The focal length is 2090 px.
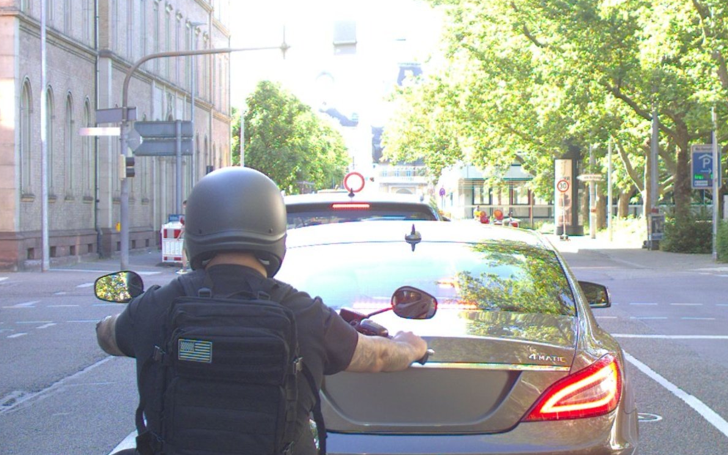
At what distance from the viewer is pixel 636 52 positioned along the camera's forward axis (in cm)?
6968

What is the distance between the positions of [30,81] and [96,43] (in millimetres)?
8615

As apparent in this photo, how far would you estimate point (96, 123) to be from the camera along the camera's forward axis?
189ft

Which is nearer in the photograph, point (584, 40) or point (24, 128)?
point (24, 128)

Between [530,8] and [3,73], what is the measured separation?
105ft

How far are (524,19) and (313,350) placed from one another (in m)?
71.4

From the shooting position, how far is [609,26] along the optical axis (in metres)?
70.6

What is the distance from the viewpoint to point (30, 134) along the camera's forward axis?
48.6m

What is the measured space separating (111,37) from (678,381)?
1720 inches

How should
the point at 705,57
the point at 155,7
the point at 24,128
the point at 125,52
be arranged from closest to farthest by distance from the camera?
1. the point at 24,128
2. the point at 705,57
3. the point at 125,52
4. the point at 155,7

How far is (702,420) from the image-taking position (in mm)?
14930

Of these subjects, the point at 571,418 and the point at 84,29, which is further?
the point at 84,29

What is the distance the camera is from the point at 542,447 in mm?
7881

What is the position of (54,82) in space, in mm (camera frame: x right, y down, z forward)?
(-7563, -3521, 51443)

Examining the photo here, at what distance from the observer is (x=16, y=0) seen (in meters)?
48.5

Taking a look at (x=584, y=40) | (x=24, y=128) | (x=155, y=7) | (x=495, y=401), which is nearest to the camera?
(x=495, y=401)

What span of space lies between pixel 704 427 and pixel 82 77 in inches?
1672

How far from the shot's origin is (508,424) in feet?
26.2

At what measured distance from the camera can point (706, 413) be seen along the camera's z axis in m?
15.3

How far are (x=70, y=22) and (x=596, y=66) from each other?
79.6 ft

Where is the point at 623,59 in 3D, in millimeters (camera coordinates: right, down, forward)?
(8952, -5766, 72239)

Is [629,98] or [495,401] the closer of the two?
[495,401]

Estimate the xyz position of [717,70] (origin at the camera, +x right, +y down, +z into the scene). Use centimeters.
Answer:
(991, -438, 5846)
